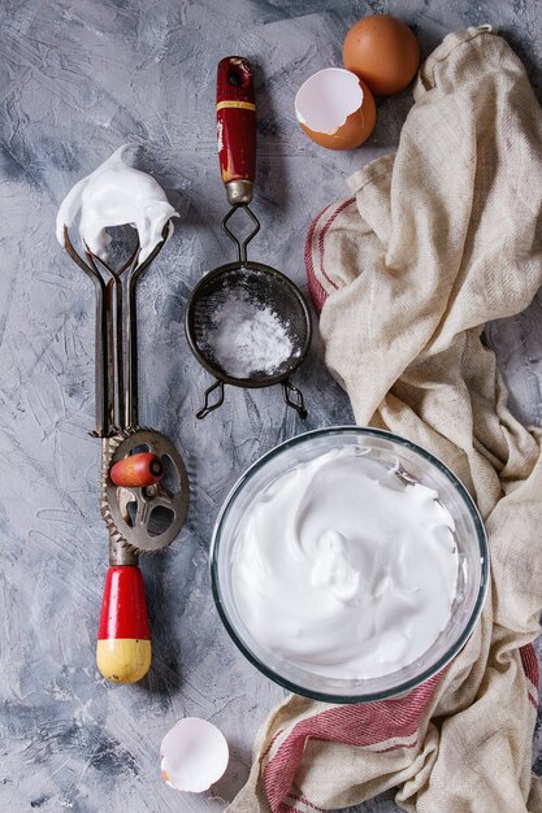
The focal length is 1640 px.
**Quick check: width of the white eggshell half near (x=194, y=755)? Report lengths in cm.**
Somewhere near 4.1 centimeters.

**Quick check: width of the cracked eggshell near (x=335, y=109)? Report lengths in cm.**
Somewhere near 4.6 centimeters.

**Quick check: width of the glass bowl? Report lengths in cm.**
Somewhere near 15.9 centimeters.

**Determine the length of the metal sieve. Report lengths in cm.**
20.0 centimeters or so.

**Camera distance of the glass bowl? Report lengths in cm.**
I'd estimate 95.6 centimeters.

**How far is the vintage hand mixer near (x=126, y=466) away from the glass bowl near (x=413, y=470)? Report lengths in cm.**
Somewhere around 16.7 centimeters.

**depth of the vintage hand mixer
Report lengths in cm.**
Maybe 94.2 centimeters.

